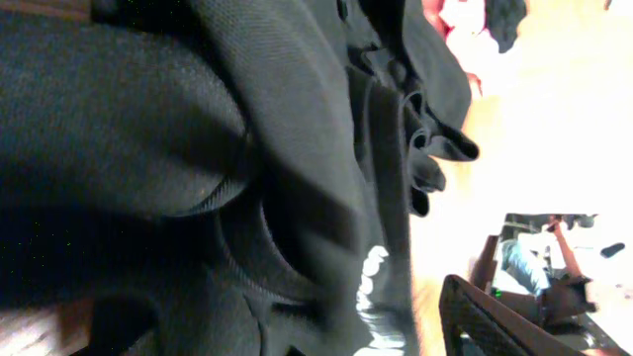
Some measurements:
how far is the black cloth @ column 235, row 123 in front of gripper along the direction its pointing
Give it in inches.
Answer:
0.4 inches
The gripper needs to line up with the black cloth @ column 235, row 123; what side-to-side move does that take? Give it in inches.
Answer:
0.8 inches to the left
